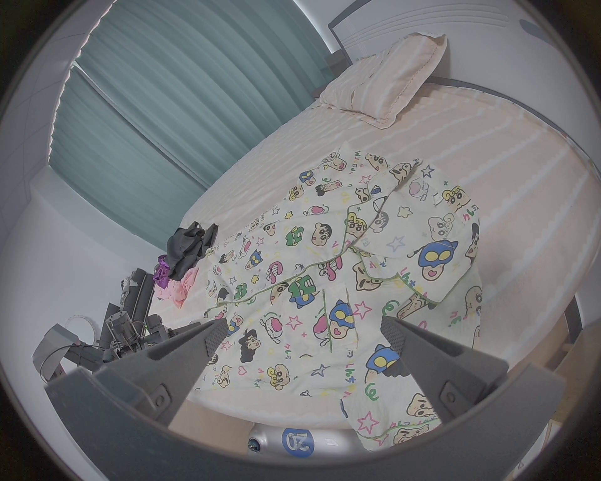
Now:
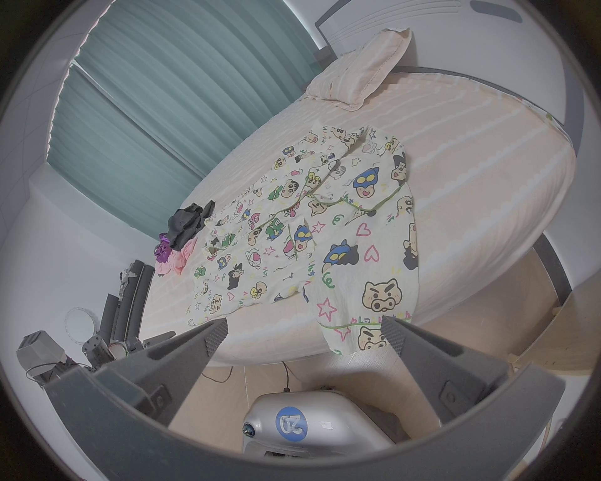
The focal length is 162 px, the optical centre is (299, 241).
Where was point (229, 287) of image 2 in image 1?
[241, 358]
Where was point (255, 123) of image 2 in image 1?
[263, 132]
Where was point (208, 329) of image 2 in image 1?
on the gripper
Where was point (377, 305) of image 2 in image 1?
[420, 412]
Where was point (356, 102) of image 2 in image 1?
[386, 118]
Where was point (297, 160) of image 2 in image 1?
[319, 192]
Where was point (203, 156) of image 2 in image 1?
[208, 165]
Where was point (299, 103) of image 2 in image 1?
[312, 112]
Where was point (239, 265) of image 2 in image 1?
[252, 331]
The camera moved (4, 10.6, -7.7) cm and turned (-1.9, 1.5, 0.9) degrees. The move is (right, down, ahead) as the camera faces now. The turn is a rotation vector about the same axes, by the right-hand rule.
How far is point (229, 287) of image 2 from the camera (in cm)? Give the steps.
Match in image 1: (241, 358)
Lens distortion: too large to triangulate
Depth by eye ≈ 33.7 cm
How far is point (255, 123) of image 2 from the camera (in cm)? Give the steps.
Match in image 1: (263, 132)
Lens distortion: too large to triangulate
Depth by eye ≈ 135.2 cm
